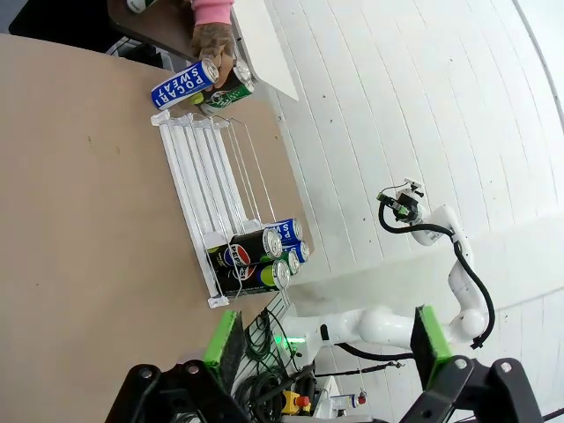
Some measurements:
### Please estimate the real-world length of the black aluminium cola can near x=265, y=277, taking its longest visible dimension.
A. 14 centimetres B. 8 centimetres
A

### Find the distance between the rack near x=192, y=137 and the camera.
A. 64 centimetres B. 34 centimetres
A

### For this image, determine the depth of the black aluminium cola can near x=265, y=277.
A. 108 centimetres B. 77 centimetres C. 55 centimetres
C

